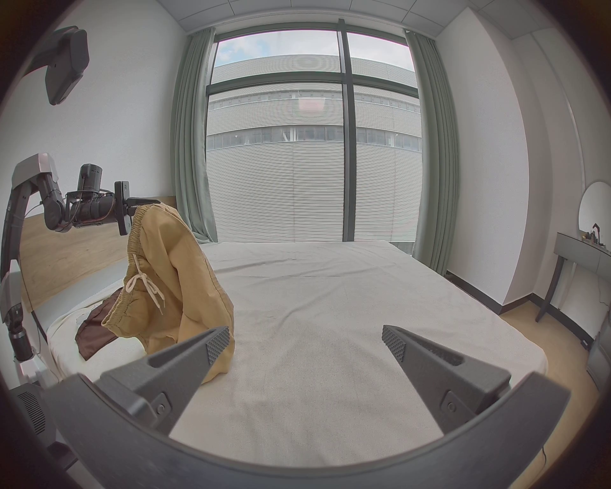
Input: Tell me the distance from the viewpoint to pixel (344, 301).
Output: 2.0 ft
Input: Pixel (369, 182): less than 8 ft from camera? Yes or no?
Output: Yes
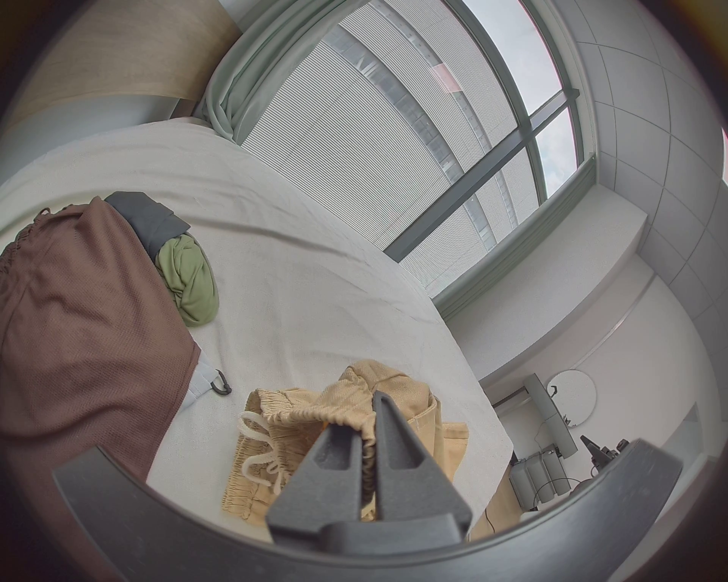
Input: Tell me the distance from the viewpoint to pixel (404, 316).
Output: 2.6 ft
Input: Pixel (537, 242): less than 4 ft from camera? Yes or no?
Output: No
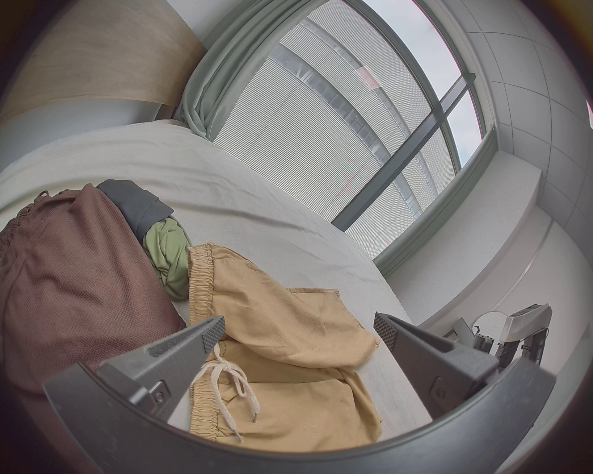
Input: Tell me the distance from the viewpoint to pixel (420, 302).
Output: 4.9 ft
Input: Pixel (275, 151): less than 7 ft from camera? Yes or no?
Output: Yes
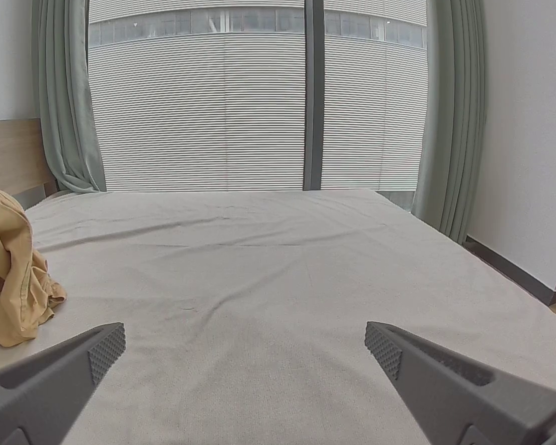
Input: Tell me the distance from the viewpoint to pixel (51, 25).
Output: 2.8 ft
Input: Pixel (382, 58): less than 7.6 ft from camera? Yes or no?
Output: Yes
